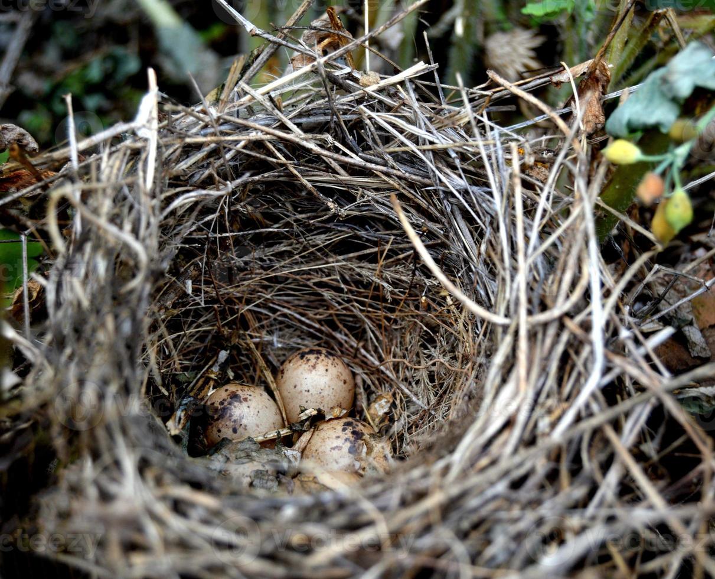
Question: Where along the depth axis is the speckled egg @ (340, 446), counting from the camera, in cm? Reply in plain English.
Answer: That's 17.6 cm.

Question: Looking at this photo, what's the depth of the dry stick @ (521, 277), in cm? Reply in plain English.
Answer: Around 14.9 cm.

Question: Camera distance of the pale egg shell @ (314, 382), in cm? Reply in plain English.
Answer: Depth: 19.1 cm.

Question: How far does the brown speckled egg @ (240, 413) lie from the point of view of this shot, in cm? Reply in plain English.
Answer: 18.1 cm, roughly.

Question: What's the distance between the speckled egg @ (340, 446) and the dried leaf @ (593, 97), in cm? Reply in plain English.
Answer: I get 8.6 cm.

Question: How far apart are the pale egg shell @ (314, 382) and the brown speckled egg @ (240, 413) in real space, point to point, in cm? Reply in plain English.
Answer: Close to 1.8 cm.

